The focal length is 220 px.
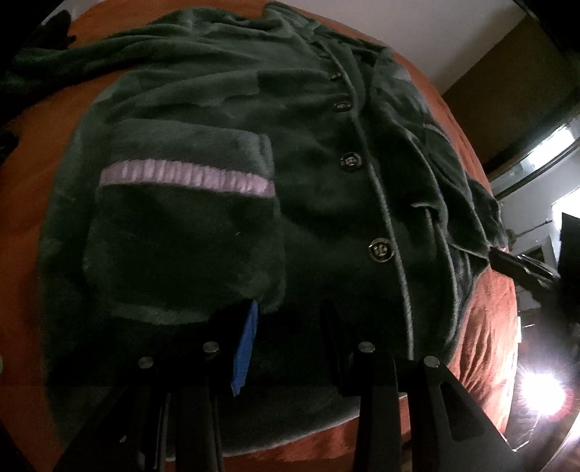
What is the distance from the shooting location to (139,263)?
9.4cm

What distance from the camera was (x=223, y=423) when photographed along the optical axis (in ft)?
0.279

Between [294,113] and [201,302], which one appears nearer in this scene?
[201,302]

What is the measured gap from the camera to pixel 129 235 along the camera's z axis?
0.303 ft

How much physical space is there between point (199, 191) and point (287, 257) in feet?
0.203

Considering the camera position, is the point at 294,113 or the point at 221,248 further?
the point at 294,113

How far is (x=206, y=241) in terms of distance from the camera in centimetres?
10.9

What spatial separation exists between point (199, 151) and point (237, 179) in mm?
29

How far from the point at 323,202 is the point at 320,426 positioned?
0.444ft

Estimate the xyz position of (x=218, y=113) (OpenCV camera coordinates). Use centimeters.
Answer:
(-5.4, -10.0, 14.5)

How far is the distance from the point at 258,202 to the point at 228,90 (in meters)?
0.114

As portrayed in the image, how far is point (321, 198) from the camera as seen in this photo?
14.2cm

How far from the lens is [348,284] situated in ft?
0.407

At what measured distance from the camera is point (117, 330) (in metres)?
0.083

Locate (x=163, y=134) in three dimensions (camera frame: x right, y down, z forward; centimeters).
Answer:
(-7.4, -6.5, 10.5)

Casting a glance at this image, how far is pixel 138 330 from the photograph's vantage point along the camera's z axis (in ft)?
0.287

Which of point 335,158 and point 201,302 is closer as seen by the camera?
point 201,302

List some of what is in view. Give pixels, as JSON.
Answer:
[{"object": "lilac band", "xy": [189, 176]}, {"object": "orange bed cover", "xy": [486, 312]}, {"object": "sleeve", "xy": [73, 62]}, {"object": "bright light", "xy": [544, 399]}]
